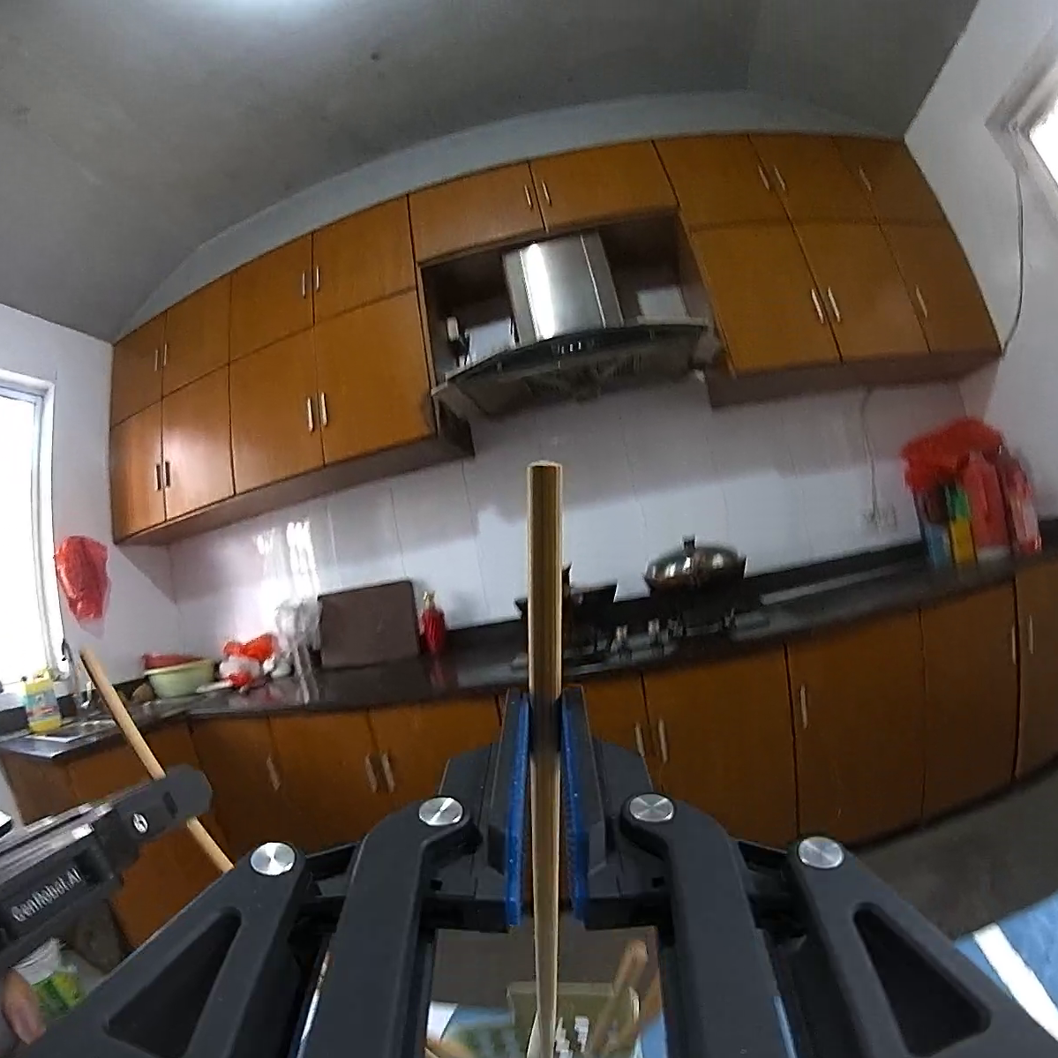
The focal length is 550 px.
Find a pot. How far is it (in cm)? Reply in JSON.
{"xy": [710, 565], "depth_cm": 144.3}
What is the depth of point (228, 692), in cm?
173.1
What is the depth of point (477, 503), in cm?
192.3
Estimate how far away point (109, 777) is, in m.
1.098
